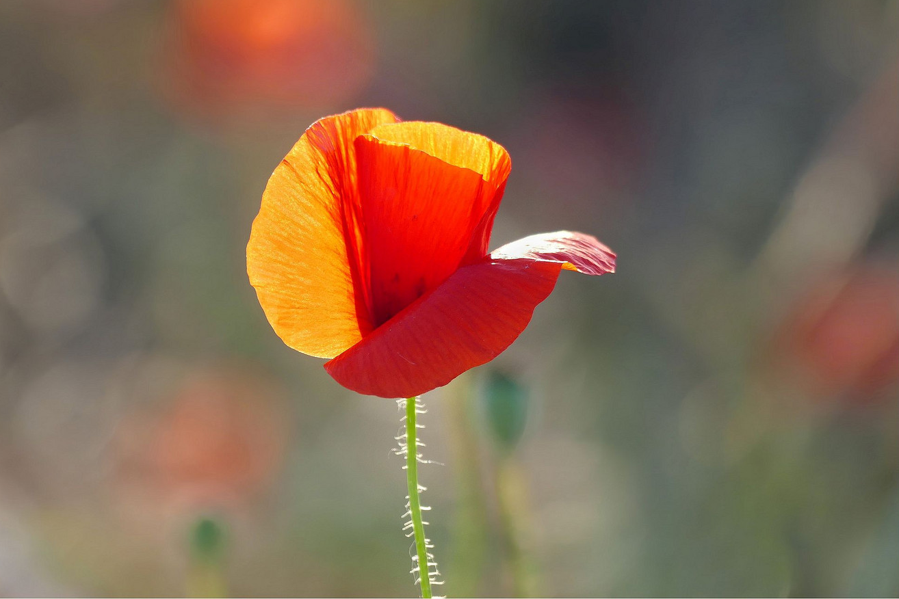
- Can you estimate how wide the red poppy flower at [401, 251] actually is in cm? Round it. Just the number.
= 6
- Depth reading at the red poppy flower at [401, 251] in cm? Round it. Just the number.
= 19
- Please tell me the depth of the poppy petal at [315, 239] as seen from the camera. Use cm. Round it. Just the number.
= 18
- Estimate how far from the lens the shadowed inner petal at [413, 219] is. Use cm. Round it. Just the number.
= 19
